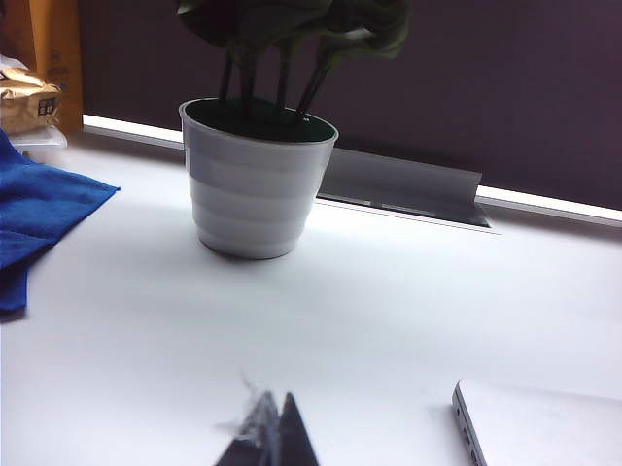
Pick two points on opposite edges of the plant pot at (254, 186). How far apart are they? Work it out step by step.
Physical span ~ 12.5 cm
Edge pixels: (188, 174), (316, 194)
Span in pixels = sqrt((316 - 188)**2 + (194 - 174)**2) = 130 px
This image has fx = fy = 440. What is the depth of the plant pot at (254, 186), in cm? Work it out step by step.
Distance = focal length * physical span / span in pixels = 440 * 12.5 / 130 = 42.3 cm
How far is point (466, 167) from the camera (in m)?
0.75
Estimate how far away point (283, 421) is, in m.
0.28
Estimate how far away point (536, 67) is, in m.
0.68
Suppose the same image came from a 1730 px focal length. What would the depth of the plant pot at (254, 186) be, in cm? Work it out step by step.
Distance = focal length * physical span / span in pixels = 1730 * 12.5 / 130 = 166.3 cm
